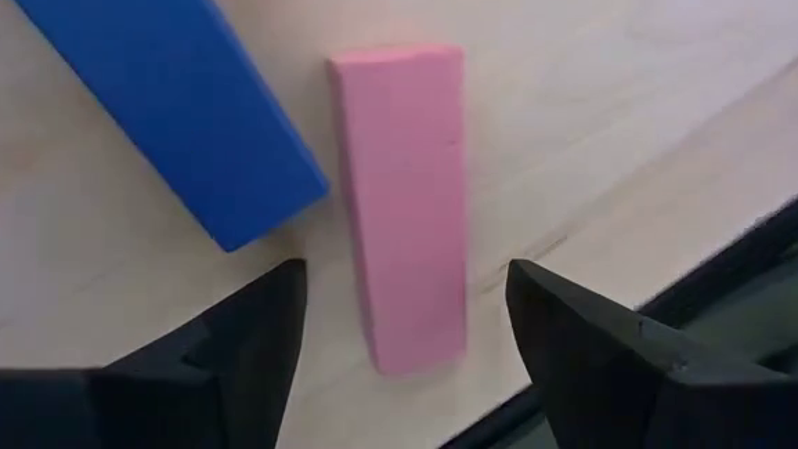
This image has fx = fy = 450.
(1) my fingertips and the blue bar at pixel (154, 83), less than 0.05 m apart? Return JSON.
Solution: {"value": false}
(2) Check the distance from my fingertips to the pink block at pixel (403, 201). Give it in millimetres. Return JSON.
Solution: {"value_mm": 24}
